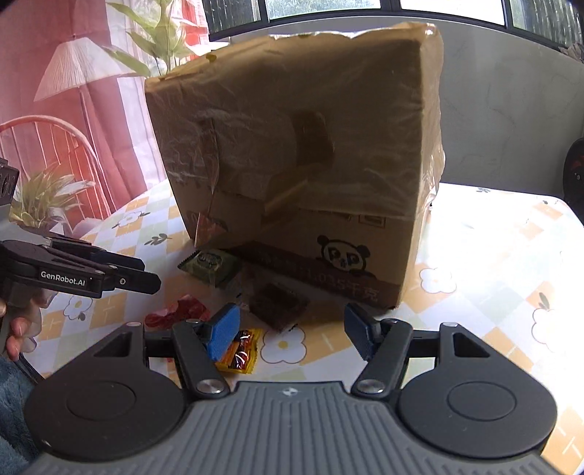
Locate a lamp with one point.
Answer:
[77, 69]

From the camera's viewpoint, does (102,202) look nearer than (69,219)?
No

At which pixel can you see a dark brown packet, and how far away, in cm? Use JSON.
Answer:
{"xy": [279, 303], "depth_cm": 25.4}

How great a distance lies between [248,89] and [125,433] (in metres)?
0.200

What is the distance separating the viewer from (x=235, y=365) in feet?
0.598

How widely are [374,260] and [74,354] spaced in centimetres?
33.0

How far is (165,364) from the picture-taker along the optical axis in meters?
0.198

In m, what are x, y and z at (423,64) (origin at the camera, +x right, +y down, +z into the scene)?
(0.072, -0.095, 0.111)

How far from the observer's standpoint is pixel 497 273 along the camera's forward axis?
9.15 inches

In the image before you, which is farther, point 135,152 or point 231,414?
point 135,152

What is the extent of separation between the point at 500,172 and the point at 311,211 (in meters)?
1.648

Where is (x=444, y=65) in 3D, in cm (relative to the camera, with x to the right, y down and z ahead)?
(79.4, -90.5, 101.4)

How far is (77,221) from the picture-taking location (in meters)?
0.465

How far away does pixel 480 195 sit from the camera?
14.64 inches

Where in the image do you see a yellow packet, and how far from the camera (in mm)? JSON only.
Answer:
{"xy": [239, 353], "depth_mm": 195}

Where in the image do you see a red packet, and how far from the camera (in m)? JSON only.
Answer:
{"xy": [179, 312], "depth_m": 0.242}

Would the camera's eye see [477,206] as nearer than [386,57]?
No

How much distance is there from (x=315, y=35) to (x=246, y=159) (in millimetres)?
116

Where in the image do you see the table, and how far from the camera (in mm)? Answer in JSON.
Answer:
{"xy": [493, 274], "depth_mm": 234}

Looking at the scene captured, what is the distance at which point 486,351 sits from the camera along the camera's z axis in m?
0.061

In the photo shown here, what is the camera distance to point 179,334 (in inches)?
3.20

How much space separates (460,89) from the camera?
1060 mm

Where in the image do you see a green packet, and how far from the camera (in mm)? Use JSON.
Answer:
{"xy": [210, 265], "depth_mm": 291}
